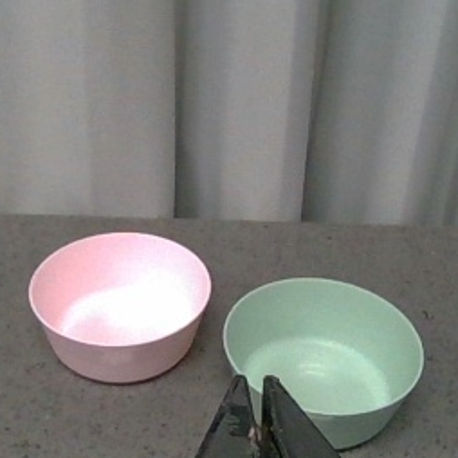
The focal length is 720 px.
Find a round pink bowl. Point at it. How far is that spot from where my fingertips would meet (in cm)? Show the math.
Where the fingertips would meet: pixel (234, 395), depth ≈ 10.0 cm
Round pink bowl: pixel (118, 298), depth ≈ 53.0 cm
Forward = object depth - fingertip depth = 53.0 - 10.0 = 43.0 cm
Right of the fingertips ≈ -5.2 cm
Down from the fingertips ≈ 2.5 cm
Straight-line distance = √(forward² + right² + down²) = √(43.0² + (-5.2)² + 2.5²) = 43.4 cm
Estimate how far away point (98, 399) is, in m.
0.45
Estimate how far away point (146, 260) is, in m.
0.53
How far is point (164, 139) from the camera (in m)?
0.60
